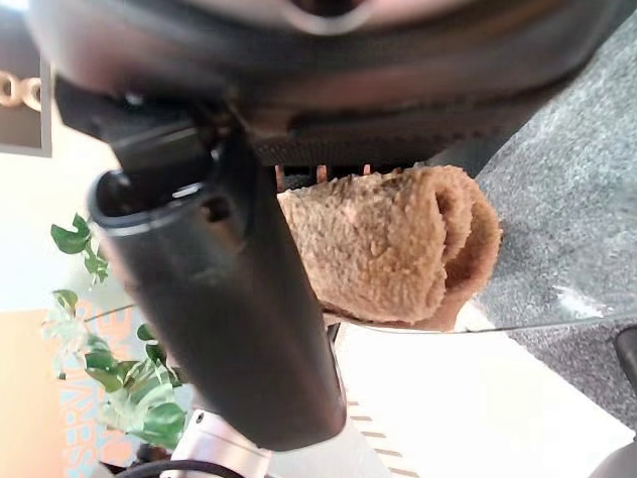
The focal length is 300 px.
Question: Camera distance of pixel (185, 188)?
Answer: 6 cm

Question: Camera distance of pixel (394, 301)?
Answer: 9 cm

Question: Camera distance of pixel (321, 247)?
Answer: 10 cm

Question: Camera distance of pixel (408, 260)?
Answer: 8 cm

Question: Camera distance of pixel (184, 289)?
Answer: 6 cm

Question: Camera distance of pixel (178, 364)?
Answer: 7 cm

